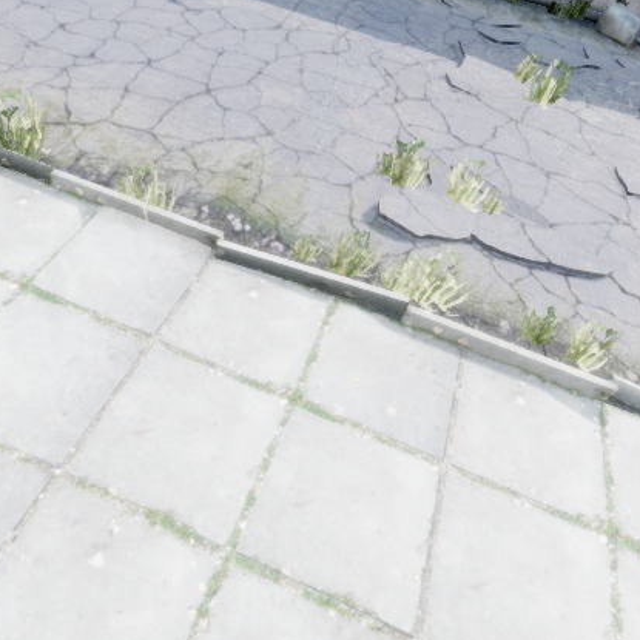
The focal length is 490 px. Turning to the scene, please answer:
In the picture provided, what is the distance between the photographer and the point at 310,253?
3941mm

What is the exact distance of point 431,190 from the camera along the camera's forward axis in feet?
16.4

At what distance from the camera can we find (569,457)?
338cm

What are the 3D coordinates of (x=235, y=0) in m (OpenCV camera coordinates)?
(-1.27, -4.65, 7.16)

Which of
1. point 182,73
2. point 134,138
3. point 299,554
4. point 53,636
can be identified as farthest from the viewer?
point 182,73

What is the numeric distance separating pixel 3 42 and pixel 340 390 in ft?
17.7

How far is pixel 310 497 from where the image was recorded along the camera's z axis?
2.74m

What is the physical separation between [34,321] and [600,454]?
379cm

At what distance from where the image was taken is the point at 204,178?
4.37m

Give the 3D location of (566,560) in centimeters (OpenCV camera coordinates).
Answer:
(135, 134, 292)

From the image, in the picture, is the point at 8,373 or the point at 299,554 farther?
the point at 8,373

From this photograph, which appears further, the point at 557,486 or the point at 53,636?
the point at 557,486

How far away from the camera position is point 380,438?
311 centimetres

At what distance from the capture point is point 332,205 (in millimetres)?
4522

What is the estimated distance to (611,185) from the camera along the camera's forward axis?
19.2 ft

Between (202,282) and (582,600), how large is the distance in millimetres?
2968

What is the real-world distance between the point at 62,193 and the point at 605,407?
441cm

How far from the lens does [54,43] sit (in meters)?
5.32

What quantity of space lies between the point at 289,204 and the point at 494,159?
8.57 ft

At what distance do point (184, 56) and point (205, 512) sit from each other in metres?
5.35

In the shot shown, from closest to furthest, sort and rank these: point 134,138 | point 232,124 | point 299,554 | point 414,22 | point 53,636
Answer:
point 53,636 → point 299,554 → point 134,138 → point 232,124 → point 414,22

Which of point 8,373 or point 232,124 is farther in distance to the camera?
point 232,124

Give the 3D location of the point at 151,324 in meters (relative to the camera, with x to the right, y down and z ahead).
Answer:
(-1.15, 0.03, 3.21)
